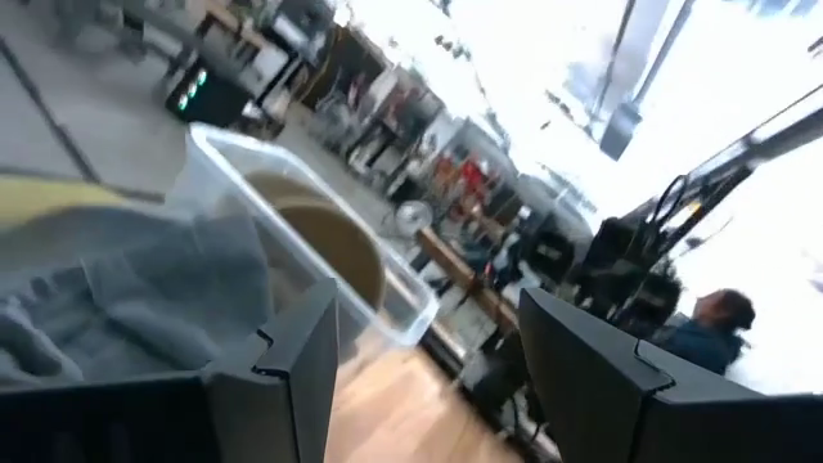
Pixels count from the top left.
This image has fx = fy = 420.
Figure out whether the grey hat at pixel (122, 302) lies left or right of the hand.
left

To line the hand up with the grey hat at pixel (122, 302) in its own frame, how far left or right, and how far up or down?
left by 20.0 centimetres / down by 7.8 centimetres

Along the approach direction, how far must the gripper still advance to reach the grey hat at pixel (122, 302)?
14.0 centimetres

